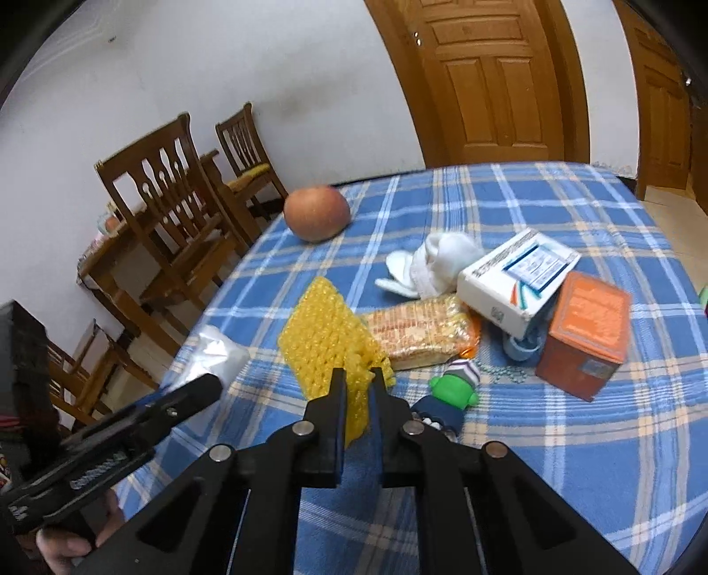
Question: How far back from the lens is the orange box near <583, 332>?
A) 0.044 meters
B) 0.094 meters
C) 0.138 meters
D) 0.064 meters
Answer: B

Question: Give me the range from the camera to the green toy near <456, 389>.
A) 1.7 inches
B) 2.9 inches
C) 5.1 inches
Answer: C

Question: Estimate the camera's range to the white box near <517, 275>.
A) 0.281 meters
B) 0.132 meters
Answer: B

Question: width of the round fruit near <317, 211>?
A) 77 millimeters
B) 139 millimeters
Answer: A

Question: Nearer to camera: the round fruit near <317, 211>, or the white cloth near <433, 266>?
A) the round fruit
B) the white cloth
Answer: B

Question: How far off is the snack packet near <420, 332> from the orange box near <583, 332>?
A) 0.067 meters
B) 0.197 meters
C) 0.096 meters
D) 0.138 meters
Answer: C

